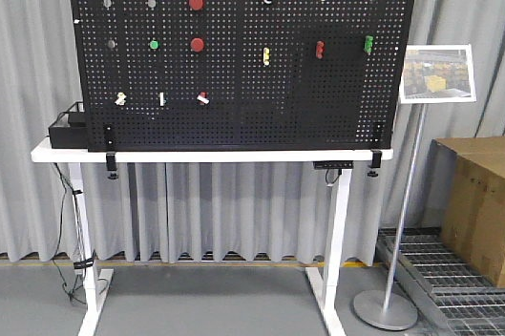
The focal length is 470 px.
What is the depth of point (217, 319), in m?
2.09
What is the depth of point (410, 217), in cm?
257.2
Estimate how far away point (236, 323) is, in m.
2.10
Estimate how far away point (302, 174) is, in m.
2.27
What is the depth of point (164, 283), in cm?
229.3
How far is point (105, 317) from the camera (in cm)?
210.5
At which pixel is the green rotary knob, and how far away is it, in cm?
(368, 41), 136.9 cm
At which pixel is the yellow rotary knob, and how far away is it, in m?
(265, 57), 1.389 m
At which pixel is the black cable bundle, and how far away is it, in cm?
(71, 253), 248.0 cm
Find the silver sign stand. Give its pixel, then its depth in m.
(441, 73), 1.681 m
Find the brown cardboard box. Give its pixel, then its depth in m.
(472, 186), 1.984 m
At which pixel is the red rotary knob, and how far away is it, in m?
(320, 47), 1.387 m
